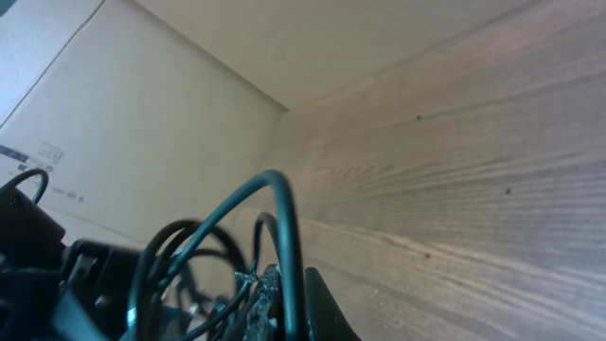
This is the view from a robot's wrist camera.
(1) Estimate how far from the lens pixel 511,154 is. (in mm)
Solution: 365 mm
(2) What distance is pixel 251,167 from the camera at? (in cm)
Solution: 111.1 cm
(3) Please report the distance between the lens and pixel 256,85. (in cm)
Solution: 105.5 cm
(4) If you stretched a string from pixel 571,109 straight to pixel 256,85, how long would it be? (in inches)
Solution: 34.5 in
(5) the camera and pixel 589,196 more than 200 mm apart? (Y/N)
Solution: Y
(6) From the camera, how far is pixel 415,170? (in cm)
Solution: 48.0 cm
